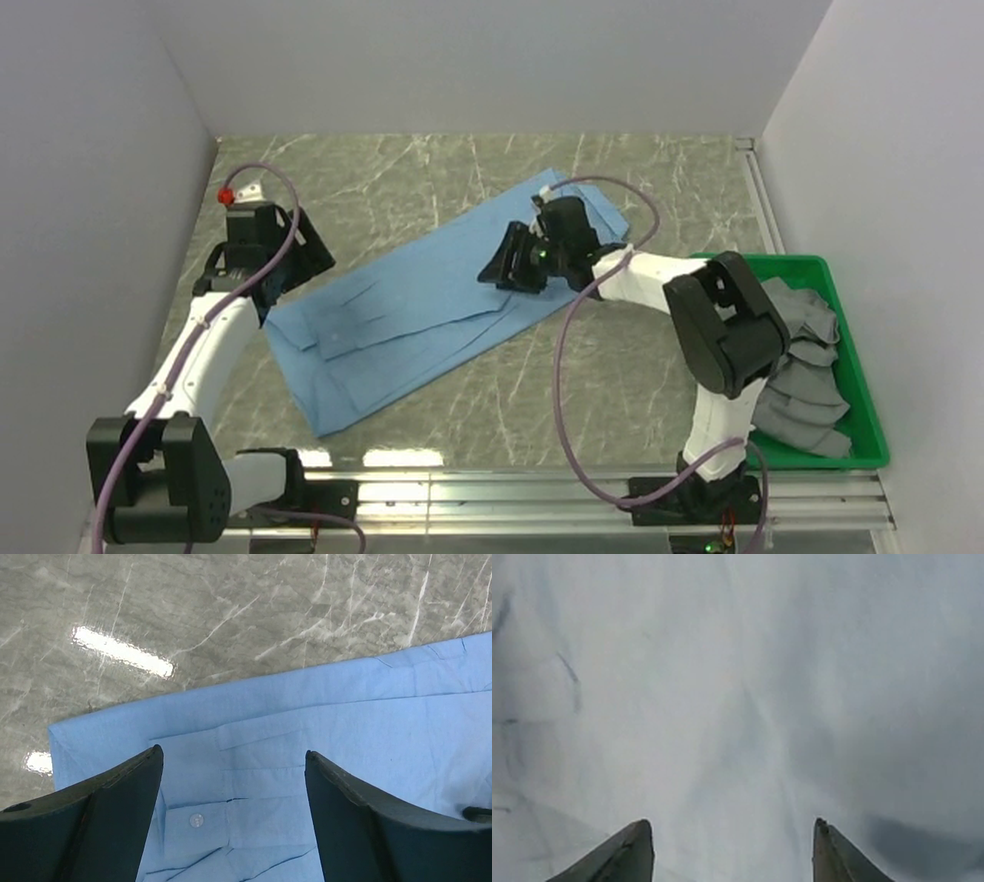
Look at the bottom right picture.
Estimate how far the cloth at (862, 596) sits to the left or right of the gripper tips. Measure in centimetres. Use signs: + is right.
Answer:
3.4
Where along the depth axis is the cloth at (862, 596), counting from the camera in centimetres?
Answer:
15.7
